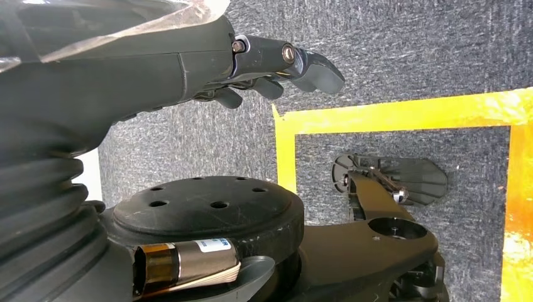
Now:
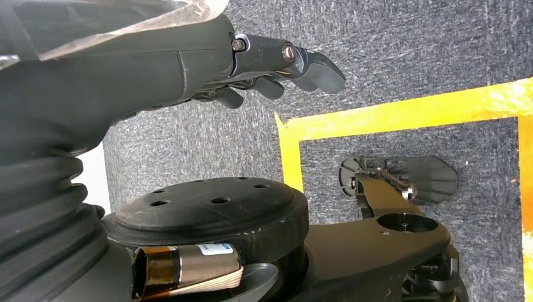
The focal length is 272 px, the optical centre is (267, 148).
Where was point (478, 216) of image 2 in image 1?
[464, 219]
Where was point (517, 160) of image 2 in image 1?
[506, 168]
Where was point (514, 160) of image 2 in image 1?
[503, 168]
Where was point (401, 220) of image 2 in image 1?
[391, 225]
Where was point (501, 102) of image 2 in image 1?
[496, 110]
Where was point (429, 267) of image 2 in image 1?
[415, 272]
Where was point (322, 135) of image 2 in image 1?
[318, 130]
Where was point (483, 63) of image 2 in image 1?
[482, 70]
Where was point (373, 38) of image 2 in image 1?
[375, 36]
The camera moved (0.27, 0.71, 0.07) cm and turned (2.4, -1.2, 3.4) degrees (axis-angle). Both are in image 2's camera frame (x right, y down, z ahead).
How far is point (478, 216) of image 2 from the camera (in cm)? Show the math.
Same point in image 1: (464, 219)
Lens distortion: small
Without the rotation = (464, 219) rotated by (-2.4, 1.2, -3.4) degrees = (479, 220)
Parallax in y = 220 - 216 = 4 px, too small to triangulate
Estimated depth ≈ 41.3 cm
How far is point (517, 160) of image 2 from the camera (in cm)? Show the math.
Same point in image 1: (506, 168)
Lens distortion: small
Without the rotation = (506, 168) rotated by (-2.4, 1.2, -3.4) degrees = (518, 165)
Parallax in y = 165 - 160 = 5 px, too small to triangulate
Estimated depth ≈ 38.0 cm
